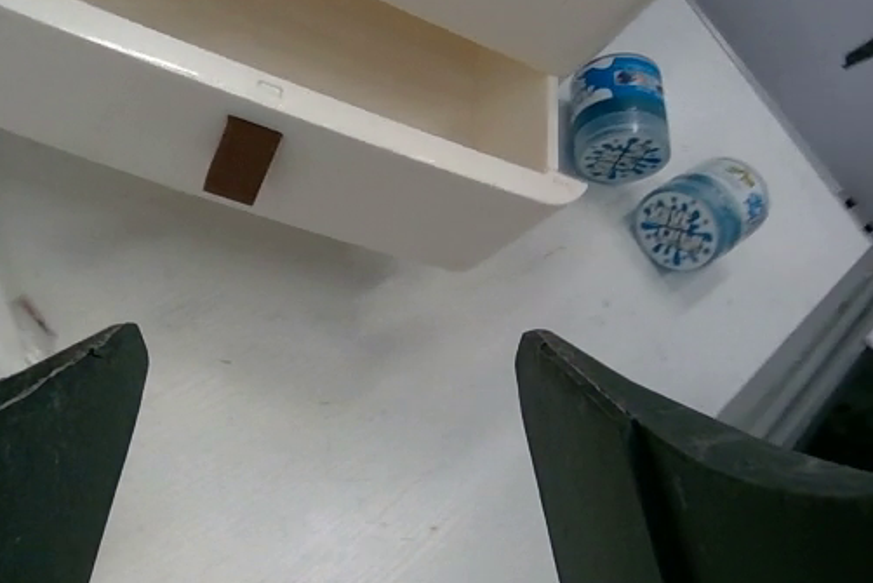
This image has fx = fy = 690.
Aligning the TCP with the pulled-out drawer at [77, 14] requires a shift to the left.
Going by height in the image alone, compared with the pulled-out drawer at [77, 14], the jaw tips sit lower.
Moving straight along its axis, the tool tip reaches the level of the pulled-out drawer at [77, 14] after 121 mm.
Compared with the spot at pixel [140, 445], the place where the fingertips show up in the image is higher.
